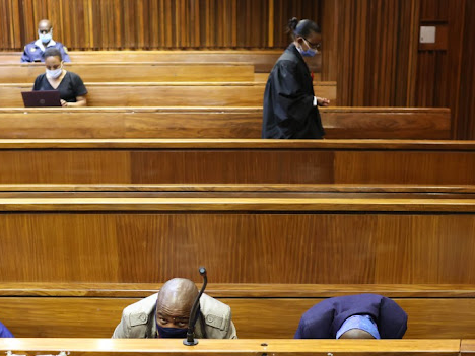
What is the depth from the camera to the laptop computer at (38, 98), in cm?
359.8
